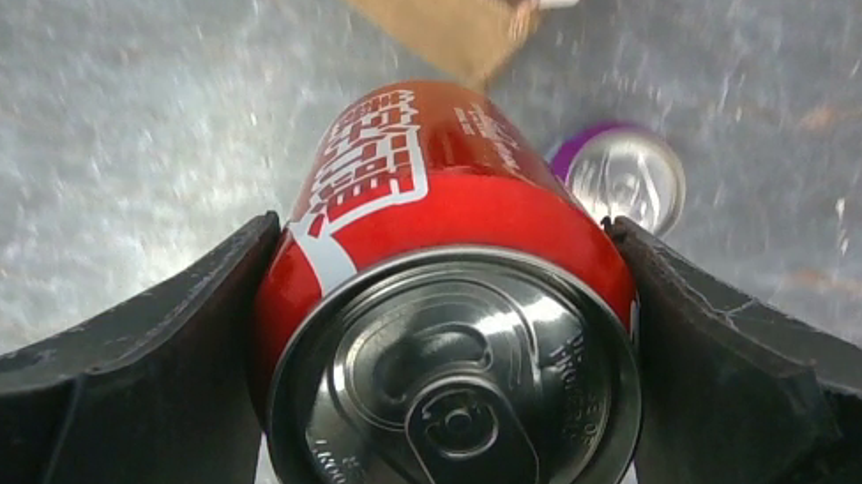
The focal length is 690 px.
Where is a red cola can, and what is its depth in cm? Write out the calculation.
Location: (446, 306)
Edge pixels: (257, 337), (633, 317)
Apparent size = sqrt((633 - 257)**2 + (337 - 317)**2) = 377 px
Physical size ~ 4.9 cm
Depth = focal length * physical size / apparent size = 690 * 4.9 / 377 = 9.0 cm
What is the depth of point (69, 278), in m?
0.412
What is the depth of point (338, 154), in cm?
13.9
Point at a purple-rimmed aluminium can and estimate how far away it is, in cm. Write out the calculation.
Location: (619, 168)
Edge pixels: (586, 129), (669, 227)
Apparent size = sqrt((669 - 586)**2 + (227 - 129)**2) = 128 px
Physical size ~ 5.8 cm
Depth = focal length * physical size / apparent size = 690 * 5.8 / 128 = 31.3 cm
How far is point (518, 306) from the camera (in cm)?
9.5
